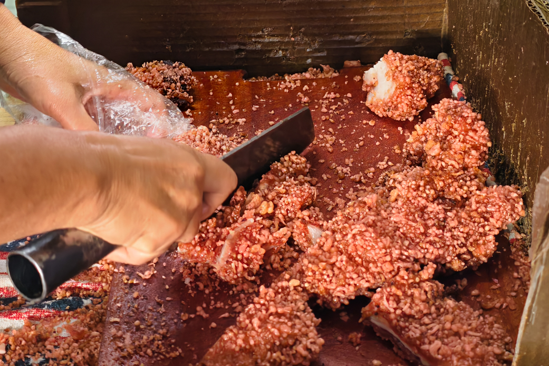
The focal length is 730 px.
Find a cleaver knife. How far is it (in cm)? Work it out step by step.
Pixel: (89, 249)
Endpoints: (13, 282), (312, 125)
Span in the image = sqrt((312 - 13)**2 + (282 - 125)**2) = 338 px
Physical span ~ 24.3 cm
Depth = focal length * physical span / span in the image = 730 * 24.3 / 338 = 52.5 cm
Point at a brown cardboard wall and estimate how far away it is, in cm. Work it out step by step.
Pixel: (244, 23)
Endpoints: (20, 17), (441, 27)
Span in the image = sqrt((441 - 20)**2 + (27 - 17)**2) = 421 px
Physical span ~ 48.7 cm
Depth = focal length * physical span / span in the image = 730 * 48.7 / 421 = 84.4 cm
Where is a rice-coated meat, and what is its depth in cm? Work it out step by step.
Pixel: (403, 238)
Endpoints: (300, 270), (520, 203)
Span in the image = sqrt((520 - 300)**2 + (270 - 203)**2) = 230 px
Physical span ~ 19.3 cm
Depth = focal length * physical span / span in the image = 730 * 19.3 / 230 = 61.3 cm
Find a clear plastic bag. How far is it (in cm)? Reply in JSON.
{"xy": [103, 105], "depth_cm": 78.4}
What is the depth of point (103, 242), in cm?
53.4
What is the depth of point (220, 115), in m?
0.83
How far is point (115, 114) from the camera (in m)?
0.79
